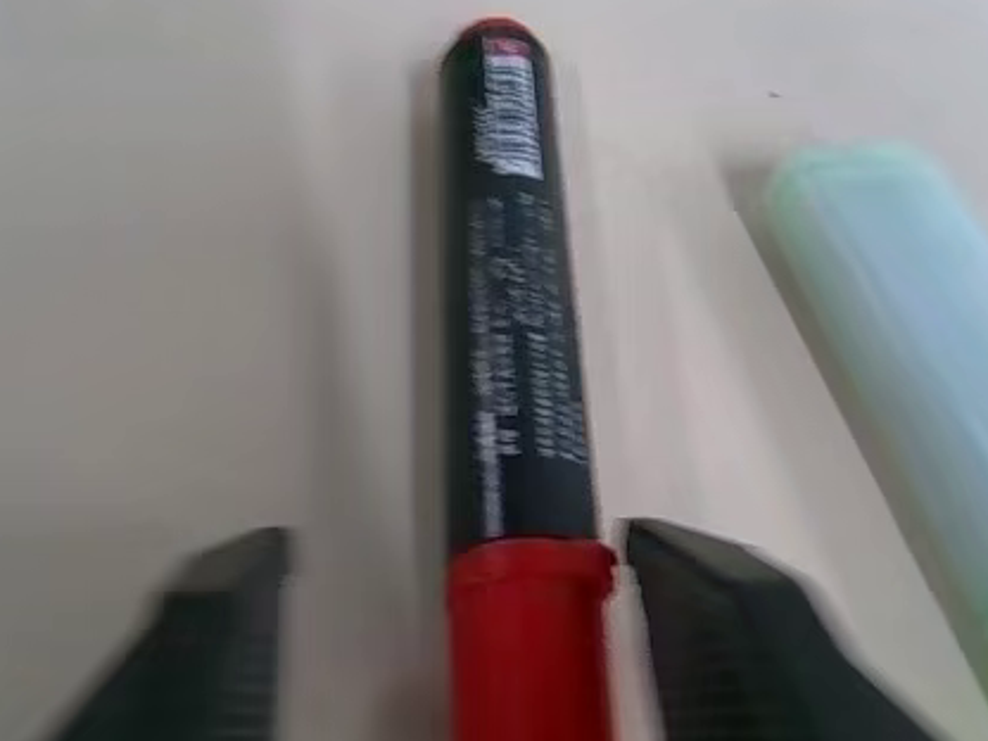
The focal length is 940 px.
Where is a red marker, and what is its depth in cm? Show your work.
Location: (528, 578)
Endpoints: (447, 455), (587, 452)
Span in the image = sqrt((587 - 447)**2 + (455 - 452)**2) = 140 px
Real span ~ 1.6 cm
Depth = focal length * real span / span in the image = 940 * 1.6 / 140 = 10.7 cm
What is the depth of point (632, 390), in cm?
12.9
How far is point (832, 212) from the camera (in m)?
0.14
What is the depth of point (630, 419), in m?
0.13
